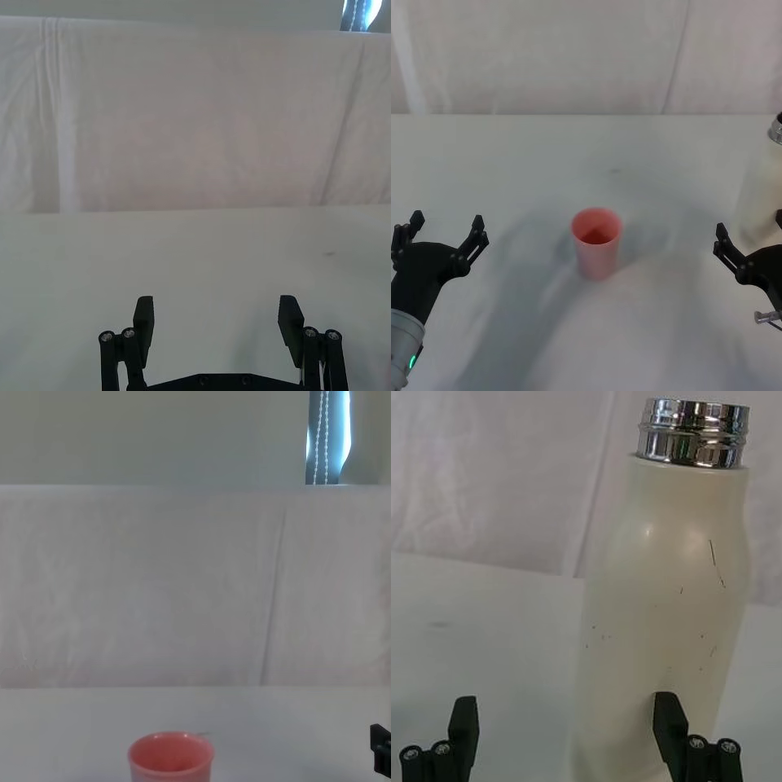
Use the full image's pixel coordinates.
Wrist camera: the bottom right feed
Is the surface at column 769, row 578 or the thermos @ column 668, row 604 the nearer one? thermos @ column 668, row 604
Give me the range from the camera to the surface at column 431, row 520. Give it in centimeters. 63.5
Can you see whether the surface at column 587, row 416 or the surface at column 719, row 728 is farther from the camera? surface at column 587, row 416
Is the surface at column 537, row 635 farther from the camera than the surface at column 391, row 567, or is it the other way around? surface at column 391, row 567
how far away is the surface at column 776, row 540 from the camera in this shot
Give it in centimeters. 58.0
